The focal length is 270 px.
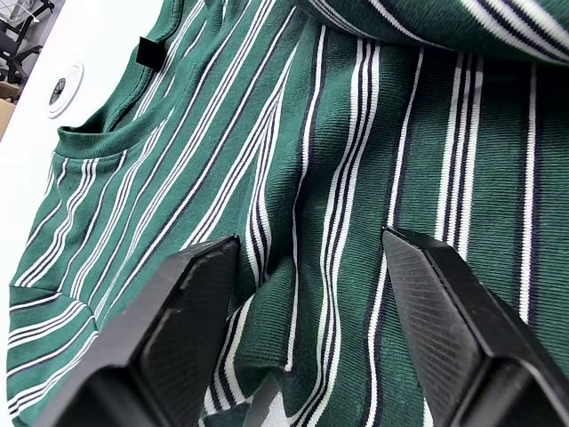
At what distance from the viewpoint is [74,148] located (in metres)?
0.219

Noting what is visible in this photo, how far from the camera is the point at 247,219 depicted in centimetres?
9.8

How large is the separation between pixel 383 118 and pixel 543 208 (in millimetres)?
59

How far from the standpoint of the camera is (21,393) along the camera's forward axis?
0.146 m

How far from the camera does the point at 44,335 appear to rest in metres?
0.165

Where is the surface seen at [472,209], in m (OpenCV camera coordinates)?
(0.060, -0.006, 0.090)

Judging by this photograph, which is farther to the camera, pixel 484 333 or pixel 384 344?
pixel 384 344

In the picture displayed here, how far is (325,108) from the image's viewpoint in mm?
103

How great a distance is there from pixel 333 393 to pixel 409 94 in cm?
10.9

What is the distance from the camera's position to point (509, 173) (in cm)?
8.7

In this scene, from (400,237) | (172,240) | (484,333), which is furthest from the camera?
(172,240)

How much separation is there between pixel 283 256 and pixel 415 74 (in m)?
0.084

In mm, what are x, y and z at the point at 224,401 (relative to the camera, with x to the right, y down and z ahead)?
(-20, 49, 77)

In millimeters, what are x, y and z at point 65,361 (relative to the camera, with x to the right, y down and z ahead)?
(-128, 74, 149)

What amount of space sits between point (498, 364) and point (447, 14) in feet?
0.285

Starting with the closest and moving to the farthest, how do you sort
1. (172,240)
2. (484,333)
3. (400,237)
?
1. (484,333)
2. (400,237)
3. (172,240)

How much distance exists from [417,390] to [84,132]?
286mm

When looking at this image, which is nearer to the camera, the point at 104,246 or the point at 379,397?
the point at 379,397

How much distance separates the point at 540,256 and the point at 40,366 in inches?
9.55

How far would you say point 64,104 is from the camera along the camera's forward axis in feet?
1.005

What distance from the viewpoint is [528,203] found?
0.083 m

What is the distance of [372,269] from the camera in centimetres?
9.3

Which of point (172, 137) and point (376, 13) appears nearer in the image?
point (376, 13)
